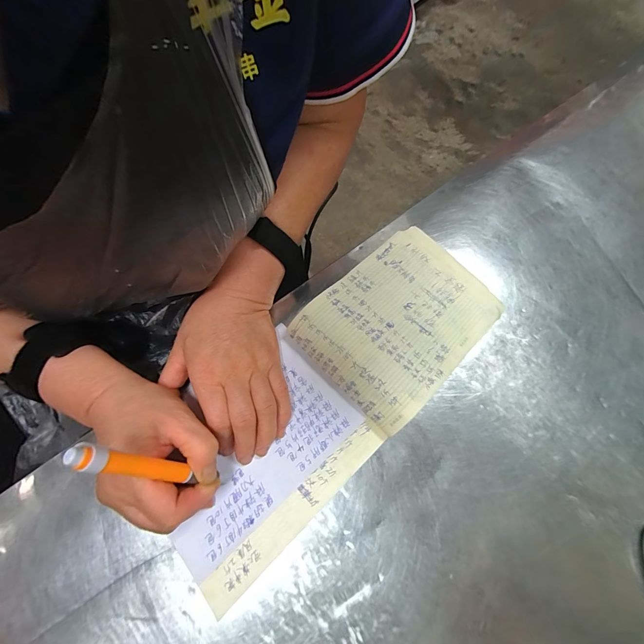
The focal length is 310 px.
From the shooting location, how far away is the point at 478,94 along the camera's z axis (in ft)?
4.52

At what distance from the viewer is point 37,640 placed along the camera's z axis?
8.76 inches

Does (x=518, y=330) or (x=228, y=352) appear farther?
(x=518, y=330)

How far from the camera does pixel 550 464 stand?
0.27m

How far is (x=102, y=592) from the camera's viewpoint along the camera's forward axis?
0.766 feet

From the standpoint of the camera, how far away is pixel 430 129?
4.315 feet

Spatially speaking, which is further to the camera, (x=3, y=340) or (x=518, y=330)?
(x=518, y=330)

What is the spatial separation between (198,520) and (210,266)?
0.20m

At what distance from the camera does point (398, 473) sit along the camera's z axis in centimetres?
26.7

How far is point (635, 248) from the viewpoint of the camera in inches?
13.52

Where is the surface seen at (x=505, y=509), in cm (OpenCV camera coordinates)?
(15.1, 15.5, 25.9)

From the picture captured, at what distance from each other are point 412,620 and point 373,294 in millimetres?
257

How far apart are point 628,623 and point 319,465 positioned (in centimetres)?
25.8

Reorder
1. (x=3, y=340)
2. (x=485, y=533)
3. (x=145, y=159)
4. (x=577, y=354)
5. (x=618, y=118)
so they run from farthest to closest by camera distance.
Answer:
1. (x=618, y=118)
2. (x=577, y=354)
3. (x=485, y=533)
4. (x=3, y=340)
5. (x=145, y=159)

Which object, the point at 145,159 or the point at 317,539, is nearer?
the point at 145,159

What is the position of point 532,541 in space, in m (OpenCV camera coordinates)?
(0.168, 0.176, 0.251)

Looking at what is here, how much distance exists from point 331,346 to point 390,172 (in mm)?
1182

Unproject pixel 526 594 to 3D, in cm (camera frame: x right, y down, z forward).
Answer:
(15.7, 20.9, 24.0)

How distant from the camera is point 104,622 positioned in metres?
0.23

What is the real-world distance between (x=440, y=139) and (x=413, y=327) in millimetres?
1324

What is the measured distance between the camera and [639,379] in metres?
0.30

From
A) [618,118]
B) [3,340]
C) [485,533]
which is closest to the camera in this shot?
[3,340]

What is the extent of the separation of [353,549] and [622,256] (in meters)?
0.40
